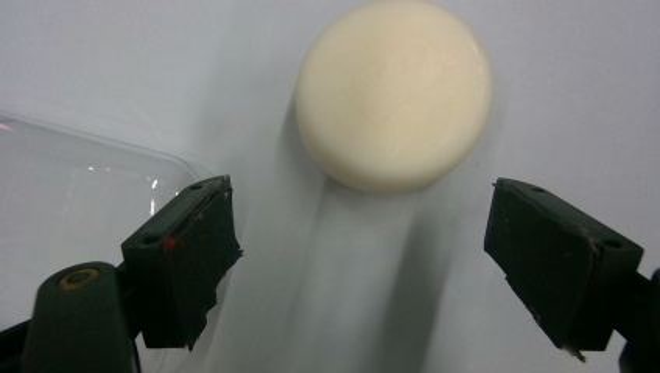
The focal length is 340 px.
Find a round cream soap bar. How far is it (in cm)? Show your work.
Position in the image: (394, 92)
Opposite edges: (296, 97), (491, 97)
Size in pixels = 491 - 296 = 195 px
Real size ≈ 6.2 cm
Distance from the camera = focal length × real size / size in pixels = 340 × 6.2 / 195 = 10.8 cm
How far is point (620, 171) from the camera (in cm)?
13.1
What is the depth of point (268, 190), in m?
0.15
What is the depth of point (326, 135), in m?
0.11
